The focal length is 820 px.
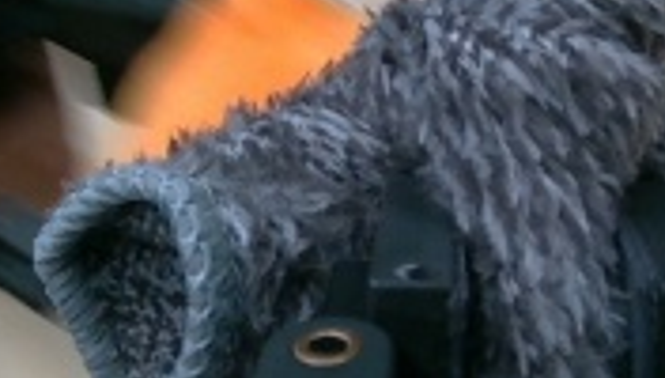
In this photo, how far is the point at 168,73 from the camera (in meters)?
0.227

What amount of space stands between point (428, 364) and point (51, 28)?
18.5 centimetres

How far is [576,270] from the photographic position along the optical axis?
0.078 m

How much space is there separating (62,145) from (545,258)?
0.223 m

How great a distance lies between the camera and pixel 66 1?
22.5 centimetres

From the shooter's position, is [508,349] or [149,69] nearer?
[508,349]

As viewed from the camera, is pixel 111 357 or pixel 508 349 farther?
pixel 111 357

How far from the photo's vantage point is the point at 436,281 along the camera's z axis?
7.3 cm

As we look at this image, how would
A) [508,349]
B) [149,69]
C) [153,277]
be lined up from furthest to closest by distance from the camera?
[149,69]
[153,277]
[508,349]

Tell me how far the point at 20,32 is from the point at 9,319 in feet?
0.491

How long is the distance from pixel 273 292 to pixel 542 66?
3.7 centimetres

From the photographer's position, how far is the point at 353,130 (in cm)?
9.4

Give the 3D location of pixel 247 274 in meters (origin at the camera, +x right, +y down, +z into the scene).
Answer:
(-0.009, 0.009, 0.091)

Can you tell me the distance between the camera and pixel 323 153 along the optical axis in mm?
94

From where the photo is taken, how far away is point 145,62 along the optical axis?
0.231 meters

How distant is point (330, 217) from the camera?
91 millimetres

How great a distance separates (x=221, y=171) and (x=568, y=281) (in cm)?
4.1

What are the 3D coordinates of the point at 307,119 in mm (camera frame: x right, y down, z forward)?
(-3, -8, 97)

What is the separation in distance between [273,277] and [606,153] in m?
0.038

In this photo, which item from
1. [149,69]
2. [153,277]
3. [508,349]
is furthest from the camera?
[149,69]

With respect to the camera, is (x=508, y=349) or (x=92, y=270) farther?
(x=92, y=270)

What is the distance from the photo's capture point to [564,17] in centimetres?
8.4

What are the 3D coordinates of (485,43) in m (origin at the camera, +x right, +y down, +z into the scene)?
(0.016, -0.015, 0.084)
